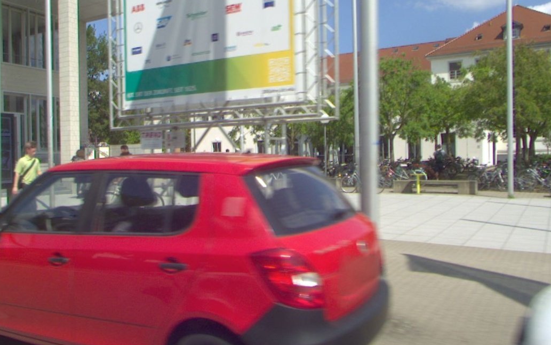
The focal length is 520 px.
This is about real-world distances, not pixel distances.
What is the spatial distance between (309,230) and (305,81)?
386 cm

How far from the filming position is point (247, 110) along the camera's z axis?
7245mm

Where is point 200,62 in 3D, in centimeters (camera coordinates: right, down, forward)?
(-109, -153, 746)

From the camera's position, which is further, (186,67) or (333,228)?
(186,67)

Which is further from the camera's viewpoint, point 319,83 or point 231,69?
point 231,69

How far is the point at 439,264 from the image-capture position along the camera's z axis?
7.68 m

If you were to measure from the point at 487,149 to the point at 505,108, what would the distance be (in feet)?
86.1

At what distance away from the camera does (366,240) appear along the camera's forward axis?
324 centimetres

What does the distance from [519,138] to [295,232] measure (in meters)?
23.4

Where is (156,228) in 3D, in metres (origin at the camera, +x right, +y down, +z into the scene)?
(-0.84, 0.38, 3.62)

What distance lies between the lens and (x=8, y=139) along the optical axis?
1298 centimetres

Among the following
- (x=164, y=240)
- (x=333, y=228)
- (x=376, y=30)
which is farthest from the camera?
(x=376, y=30)

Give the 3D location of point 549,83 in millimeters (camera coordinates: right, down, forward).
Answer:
(10538, -3321, 21698)

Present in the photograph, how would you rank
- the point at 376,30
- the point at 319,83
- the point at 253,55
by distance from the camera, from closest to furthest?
the point at 376,30, the point at 319,83, the point at 253,55

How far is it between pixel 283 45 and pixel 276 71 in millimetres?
332

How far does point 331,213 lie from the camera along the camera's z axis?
3.77 metres

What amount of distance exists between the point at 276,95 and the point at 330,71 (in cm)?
92

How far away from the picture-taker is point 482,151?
4481 centimetres

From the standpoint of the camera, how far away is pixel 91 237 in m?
3.22

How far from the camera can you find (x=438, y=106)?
2639 centimetres

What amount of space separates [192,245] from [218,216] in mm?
1482

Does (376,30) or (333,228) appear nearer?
(333,228)

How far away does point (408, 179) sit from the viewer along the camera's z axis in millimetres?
24021
